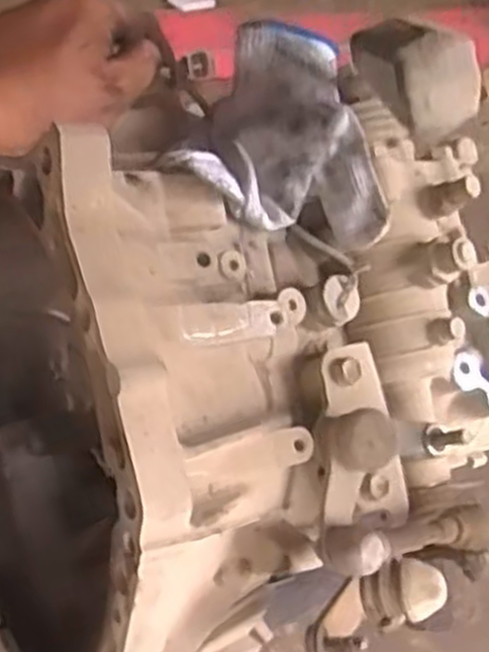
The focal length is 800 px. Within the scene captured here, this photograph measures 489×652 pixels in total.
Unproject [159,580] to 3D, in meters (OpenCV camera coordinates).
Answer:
(-0.037, 0.109, 0.329)

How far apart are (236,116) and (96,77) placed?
88 mm

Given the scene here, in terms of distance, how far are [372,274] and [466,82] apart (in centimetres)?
11.3

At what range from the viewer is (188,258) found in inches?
15.84

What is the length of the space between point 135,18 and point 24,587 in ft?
1.250

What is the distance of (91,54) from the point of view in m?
0.463

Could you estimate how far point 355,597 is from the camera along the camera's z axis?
0.426 meters

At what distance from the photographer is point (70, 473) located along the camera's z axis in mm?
573

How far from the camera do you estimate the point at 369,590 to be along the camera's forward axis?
1.428 feet

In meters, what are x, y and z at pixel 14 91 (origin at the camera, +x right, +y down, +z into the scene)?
(-0.129, -0.129, 0.452)

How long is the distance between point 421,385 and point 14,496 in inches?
11.81

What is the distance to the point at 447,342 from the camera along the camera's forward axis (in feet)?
1.551

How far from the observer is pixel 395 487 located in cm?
44.7

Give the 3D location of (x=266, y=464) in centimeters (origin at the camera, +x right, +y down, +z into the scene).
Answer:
(1.0, 6.9, 39.1)

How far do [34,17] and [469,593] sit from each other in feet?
1.380

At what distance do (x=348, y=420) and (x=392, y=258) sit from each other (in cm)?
11.4

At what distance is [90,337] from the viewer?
1.119ft

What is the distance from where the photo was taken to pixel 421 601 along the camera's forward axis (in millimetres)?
422
